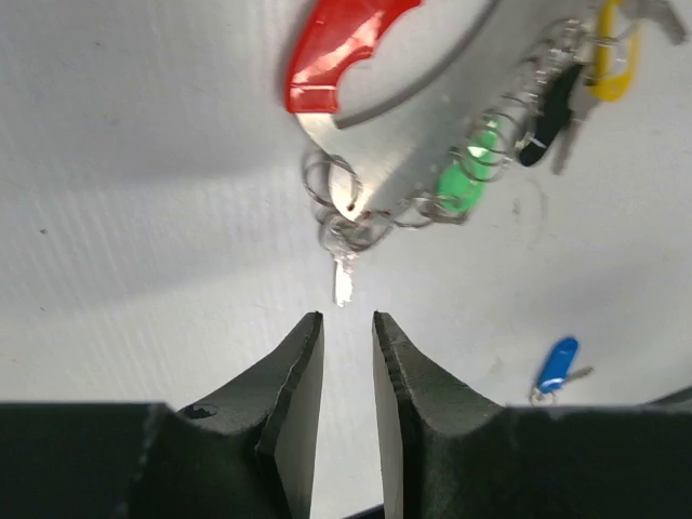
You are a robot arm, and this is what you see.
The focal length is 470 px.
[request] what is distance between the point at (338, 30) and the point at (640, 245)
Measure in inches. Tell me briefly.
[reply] roughly 9.3 inches
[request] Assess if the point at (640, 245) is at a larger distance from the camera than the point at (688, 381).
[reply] no
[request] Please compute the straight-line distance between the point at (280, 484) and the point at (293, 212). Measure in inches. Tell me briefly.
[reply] Approximately 5.9 inches.
